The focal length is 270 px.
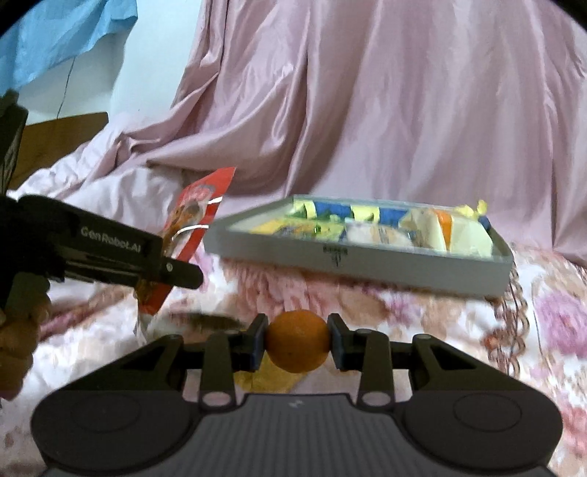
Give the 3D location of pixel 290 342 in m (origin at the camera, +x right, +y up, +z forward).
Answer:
(-0.003, -0.039, 0.115)

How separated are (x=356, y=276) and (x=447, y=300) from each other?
91 millimetres

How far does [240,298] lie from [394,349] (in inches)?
10.90

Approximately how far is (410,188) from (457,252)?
12.77 inches

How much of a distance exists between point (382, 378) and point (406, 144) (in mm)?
521

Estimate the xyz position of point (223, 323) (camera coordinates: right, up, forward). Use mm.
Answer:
(-77, -74, 273)

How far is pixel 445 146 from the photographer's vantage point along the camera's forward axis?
1.413ft

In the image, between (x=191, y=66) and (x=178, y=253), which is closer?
(x=178, y=253)

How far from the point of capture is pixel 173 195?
453mm

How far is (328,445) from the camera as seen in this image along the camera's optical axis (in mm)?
41

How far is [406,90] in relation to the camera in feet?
1.460

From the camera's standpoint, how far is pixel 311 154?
53.0 centimetres

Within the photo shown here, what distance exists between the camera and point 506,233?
445 millimetres

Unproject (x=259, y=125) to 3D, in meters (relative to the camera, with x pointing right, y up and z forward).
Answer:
(-0.068, 0.232, 0.449)

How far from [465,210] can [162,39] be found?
122.6 centimetres

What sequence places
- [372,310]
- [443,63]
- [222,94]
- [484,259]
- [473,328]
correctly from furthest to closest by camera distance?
[222,94] > [443,63] > [372,310] > [473,328] > [484,259]

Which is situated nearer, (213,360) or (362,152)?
(213,360)

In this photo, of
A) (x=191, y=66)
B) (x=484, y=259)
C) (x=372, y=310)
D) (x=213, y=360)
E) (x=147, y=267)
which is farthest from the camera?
(x=191, y=66)

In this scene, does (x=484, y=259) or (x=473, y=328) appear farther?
(x=473, y=328)

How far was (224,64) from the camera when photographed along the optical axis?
477 mm

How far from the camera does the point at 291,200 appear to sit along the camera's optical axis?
514mm

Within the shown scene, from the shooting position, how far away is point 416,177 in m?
0.482

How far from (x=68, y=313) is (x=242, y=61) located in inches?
23.45
